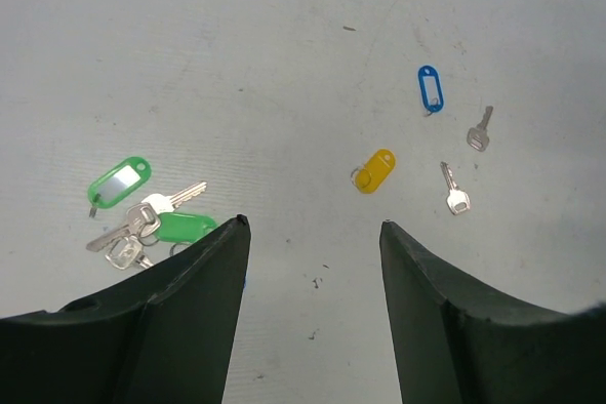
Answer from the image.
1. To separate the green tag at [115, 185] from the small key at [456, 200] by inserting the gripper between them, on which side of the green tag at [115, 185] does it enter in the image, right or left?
Right
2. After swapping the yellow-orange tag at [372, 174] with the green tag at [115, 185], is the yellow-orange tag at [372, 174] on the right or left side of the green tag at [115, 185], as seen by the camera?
Left
